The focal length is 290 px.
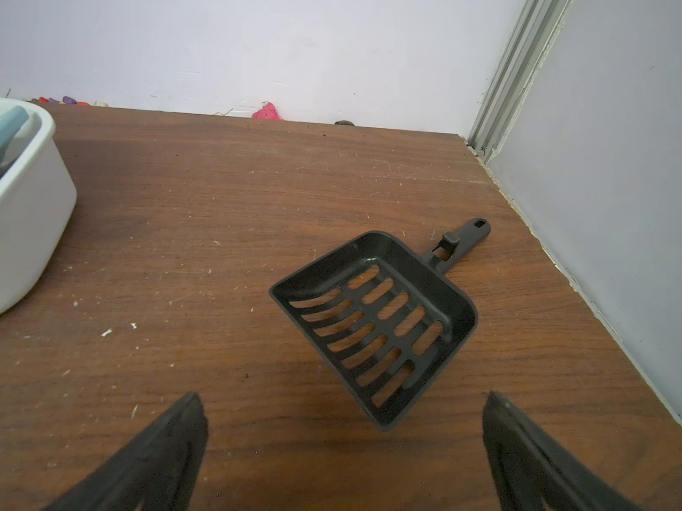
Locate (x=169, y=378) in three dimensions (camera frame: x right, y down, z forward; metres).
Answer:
(-0.100, 0.066, 0.168)

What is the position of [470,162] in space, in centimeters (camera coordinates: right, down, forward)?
(17.6, -11.9, 38.8)

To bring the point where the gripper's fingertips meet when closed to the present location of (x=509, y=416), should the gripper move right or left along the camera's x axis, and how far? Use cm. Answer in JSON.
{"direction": "right", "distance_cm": 5.0}

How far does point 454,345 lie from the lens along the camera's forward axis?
183 millimetres

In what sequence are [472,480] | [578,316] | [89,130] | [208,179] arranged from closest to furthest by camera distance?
[472,480], [578,316], [208,179], [89,130]

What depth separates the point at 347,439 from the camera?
161mm

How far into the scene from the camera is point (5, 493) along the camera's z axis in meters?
0.130

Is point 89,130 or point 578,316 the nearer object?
point 578,316

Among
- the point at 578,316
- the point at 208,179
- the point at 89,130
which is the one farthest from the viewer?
the point at 89,130

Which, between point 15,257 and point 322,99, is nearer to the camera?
point 15,257

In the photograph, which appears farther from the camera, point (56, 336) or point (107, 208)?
point (107, 208)

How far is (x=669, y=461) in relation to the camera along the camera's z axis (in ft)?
0.580

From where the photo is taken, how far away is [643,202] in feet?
0.878

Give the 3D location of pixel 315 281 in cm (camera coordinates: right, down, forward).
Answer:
(-1.8, 1.7, 20.3)

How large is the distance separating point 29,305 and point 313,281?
7.08 inches

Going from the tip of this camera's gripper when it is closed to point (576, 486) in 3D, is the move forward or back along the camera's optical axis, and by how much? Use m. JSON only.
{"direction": "back", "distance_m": 0.034}

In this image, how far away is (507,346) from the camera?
213mm

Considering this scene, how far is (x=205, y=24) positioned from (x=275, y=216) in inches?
9.74

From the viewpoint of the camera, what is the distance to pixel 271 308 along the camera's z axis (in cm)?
20.5

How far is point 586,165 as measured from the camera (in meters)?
0.320

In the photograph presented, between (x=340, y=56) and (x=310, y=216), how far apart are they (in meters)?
0.222

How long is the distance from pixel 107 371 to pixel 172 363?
3.4 centimetres

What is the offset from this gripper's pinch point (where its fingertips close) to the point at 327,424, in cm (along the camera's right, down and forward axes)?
(-0.8, 4.0, 6.7)

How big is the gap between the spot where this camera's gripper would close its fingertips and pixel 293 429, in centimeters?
8.0

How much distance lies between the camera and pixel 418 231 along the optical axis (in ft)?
0.927

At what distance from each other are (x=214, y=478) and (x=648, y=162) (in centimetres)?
40.9

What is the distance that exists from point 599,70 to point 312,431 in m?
0.432
